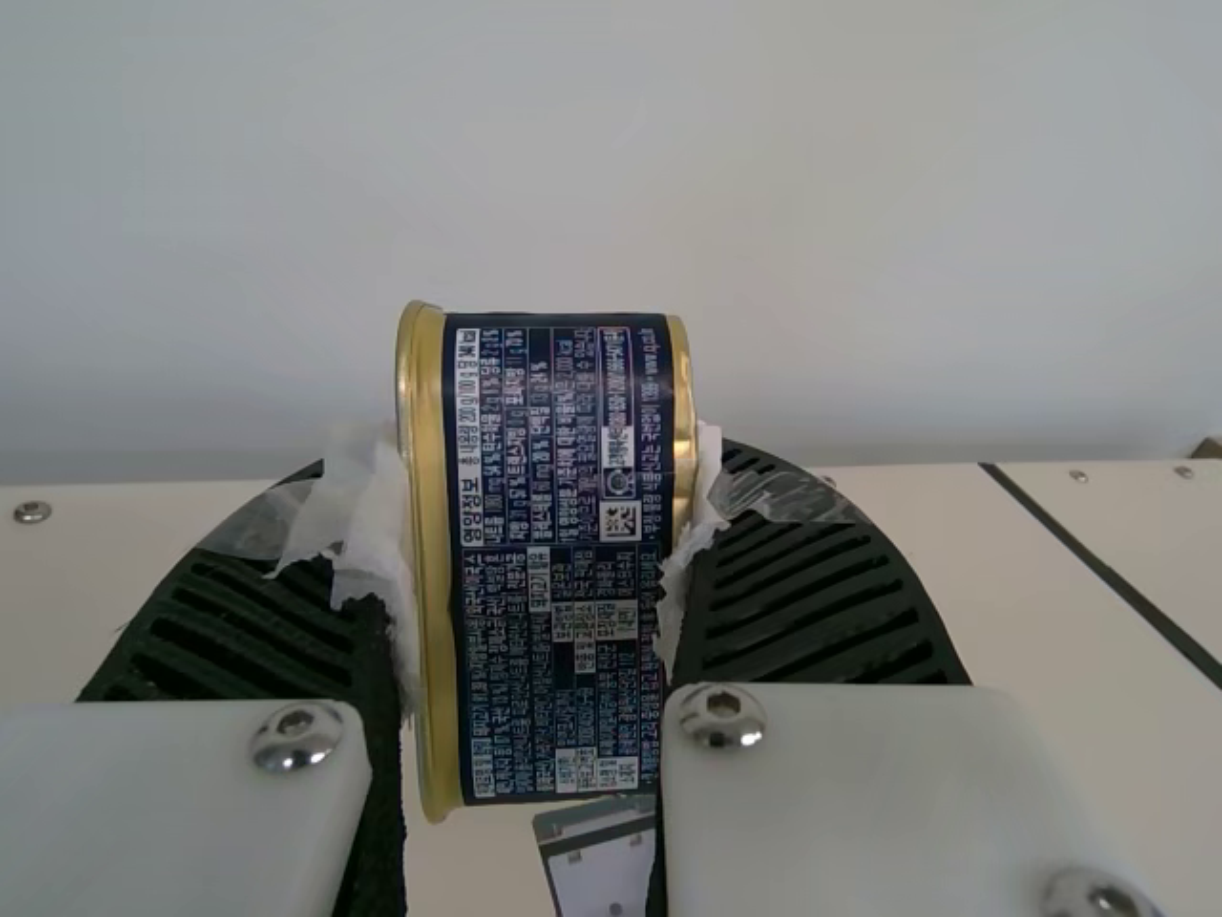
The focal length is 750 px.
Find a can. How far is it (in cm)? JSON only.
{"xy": [548, 425], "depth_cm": 11.1}
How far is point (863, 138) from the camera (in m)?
0.44
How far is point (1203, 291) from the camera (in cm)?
61.9
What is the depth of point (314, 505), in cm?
10.5
